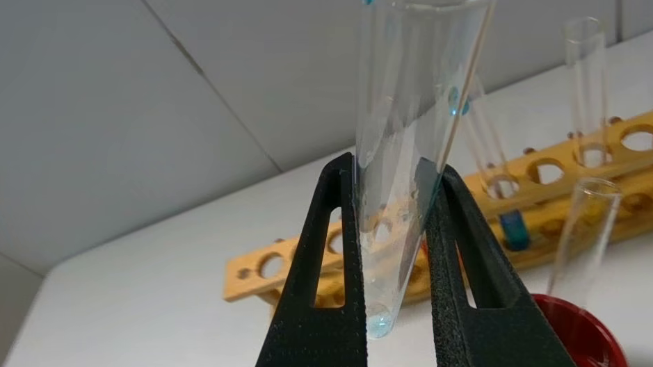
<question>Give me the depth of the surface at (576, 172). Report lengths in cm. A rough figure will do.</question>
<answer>28</answer>
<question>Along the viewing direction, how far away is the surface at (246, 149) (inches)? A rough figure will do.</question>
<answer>22</answer>
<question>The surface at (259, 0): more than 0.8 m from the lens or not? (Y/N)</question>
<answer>N</answer>
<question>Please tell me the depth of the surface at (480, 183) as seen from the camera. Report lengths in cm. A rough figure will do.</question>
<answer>30</answer>
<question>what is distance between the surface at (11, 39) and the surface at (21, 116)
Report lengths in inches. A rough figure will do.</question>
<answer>4</answer>
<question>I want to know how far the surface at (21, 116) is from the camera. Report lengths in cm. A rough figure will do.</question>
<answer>50</answer>
